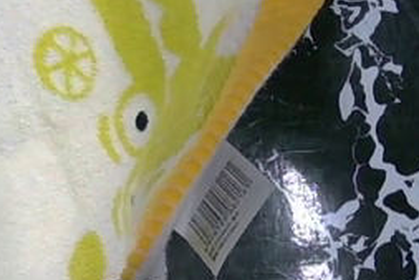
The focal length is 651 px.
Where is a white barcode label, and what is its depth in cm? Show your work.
Position in the image: (230, 207)
Endpoints: (192, 250), (250, 162)
Apparent size = sqrt((250 - 192)^2 + (250 - 162)^2) = 105 px
Actual size: about 5.2 cm
Depth = focal length * actual size / apparent size = 651 * 5.2 / 105 = 32.2 cm
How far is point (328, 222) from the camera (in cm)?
30.4
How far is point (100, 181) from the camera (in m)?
0.319
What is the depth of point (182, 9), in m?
0.278
